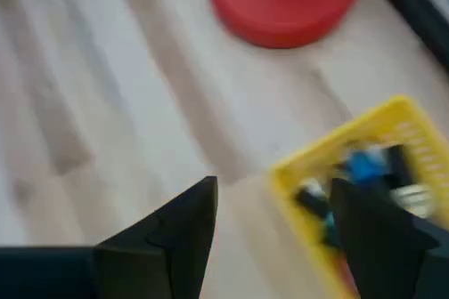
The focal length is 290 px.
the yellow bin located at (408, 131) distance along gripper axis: 0.105 m
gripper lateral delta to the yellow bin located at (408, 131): 0.106 m right
